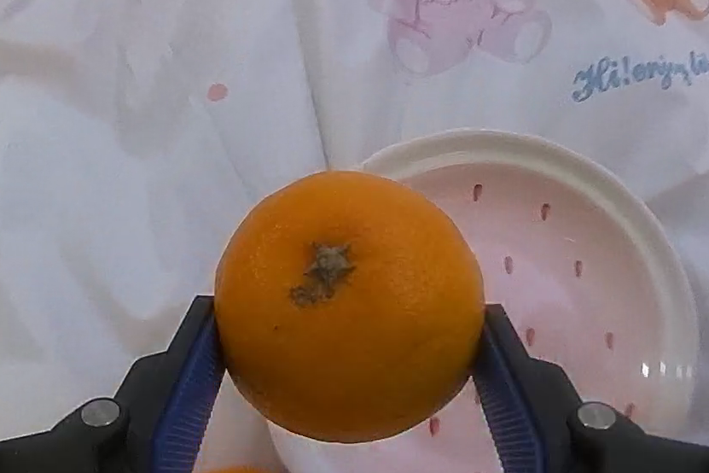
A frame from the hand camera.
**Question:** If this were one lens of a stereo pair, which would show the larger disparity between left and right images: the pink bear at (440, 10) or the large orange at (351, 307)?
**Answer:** the large orange

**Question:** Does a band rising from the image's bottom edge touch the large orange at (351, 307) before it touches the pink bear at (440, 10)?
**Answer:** yes

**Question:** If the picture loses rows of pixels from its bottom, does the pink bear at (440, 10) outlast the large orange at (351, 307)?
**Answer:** yes

